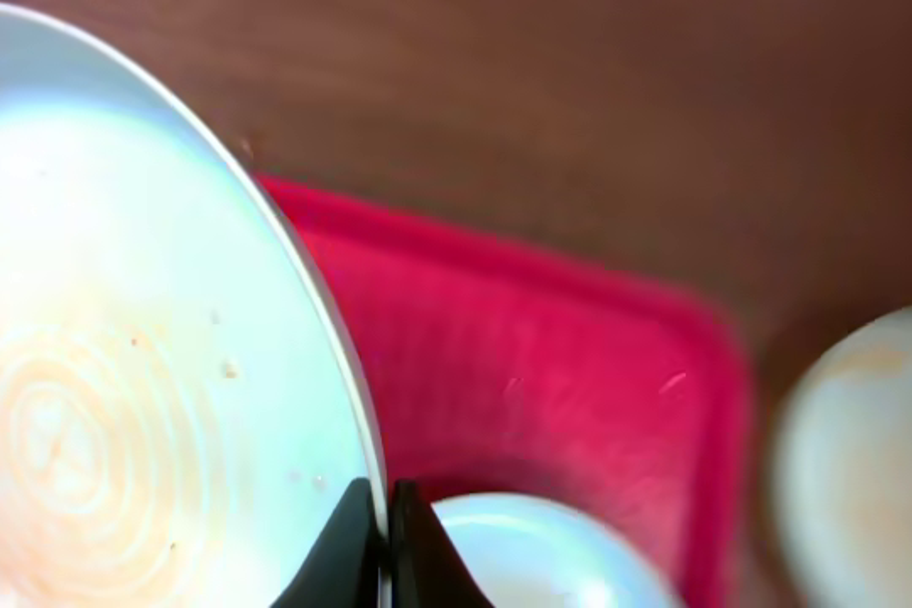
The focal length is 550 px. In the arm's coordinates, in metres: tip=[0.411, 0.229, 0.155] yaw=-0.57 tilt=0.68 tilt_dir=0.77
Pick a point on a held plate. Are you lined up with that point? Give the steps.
Held plate: pixel (68, 353)
Spot straight below the gripper: (321, 457)
Error right in the picture ≈ -0.061 m
Error up in the picture ≈ 0.027 m
Picture right, in the arm's axes = (cos(yaw), sin(yaw)) = (cos(-0.57), sin(-0.57)) = (0.842, -0.540)
Picture up, in the arm's axes = (-sin(yaw), cos(yaw)) = (0.540, 0.842)
Move = error right × picture right + error up × picture up = -0.061 × (0.842, -0.540) + 0.027 × (0.540, 0.842) = (-0.037, 0.056) m
Target = tip + move = (0.411, 0.229) + (-0.037, 0.056) = (0.374, 0.285) m
Distance to move = √((-0.037)² + 0.056²) = 0.067 m
Lined up (within 0.02 m)? 0.067 ≥ 0.02, so no
